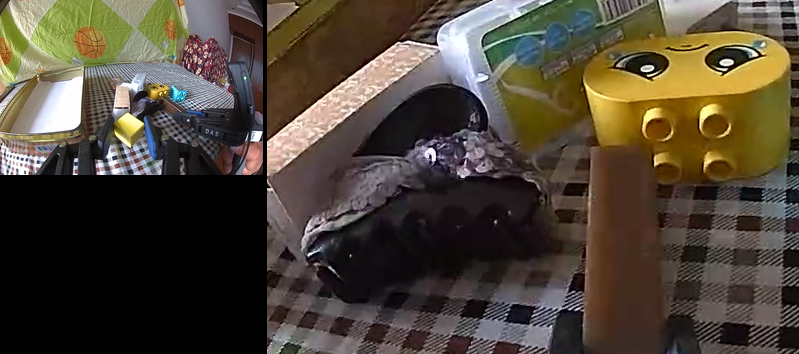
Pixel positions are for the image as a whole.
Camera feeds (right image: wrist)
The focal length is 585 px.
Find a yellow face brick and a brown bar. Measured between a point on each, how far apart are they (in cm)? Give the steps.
Yellow face brick: at (687, 115), depth: about 16.0 cm
Brown bar: at (622, 280), depth: about 12.1 cm
Gap in the image plane: about 4.3 cm
Depth gap = 16.0 - 12.1 = 3.9 cm
Distance = sqrt(gap in the image plane^2 + depth gap^2) = sqrt(4.3^2 + 3.9^2) = 5.8 cm
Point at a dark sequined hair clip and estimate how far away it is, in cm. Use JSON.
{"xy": [431, 219], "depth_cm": 14.8}
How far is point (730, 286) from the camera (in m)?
0.144
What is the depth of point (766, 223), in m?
0.158
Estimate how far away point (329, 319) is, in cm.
15.5
